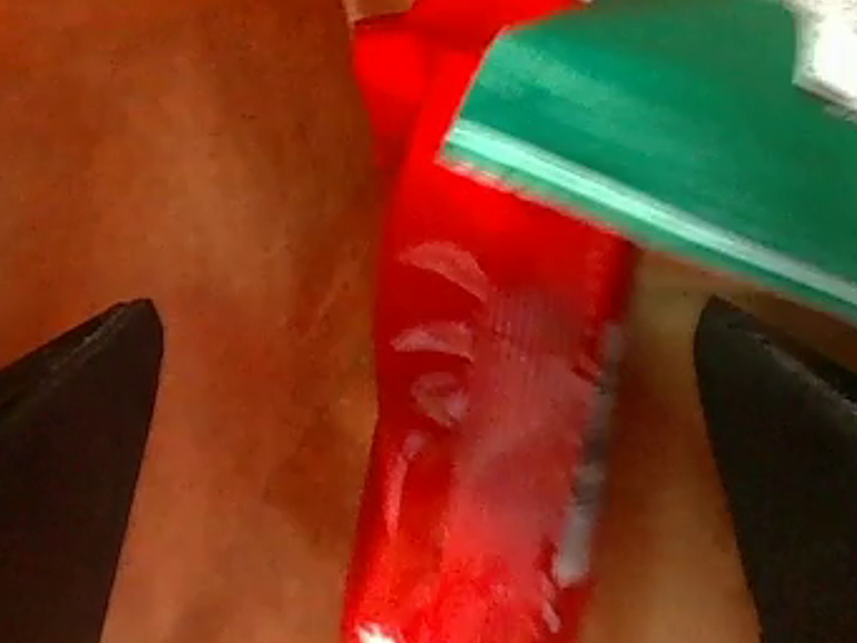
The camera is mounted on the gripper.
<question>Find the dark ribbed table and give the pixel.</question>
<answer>I can't see the dark ribbed table here.</answer>
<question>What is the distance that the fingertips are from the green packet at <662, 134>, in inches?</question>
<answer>It's 2.1 inches.</answer>
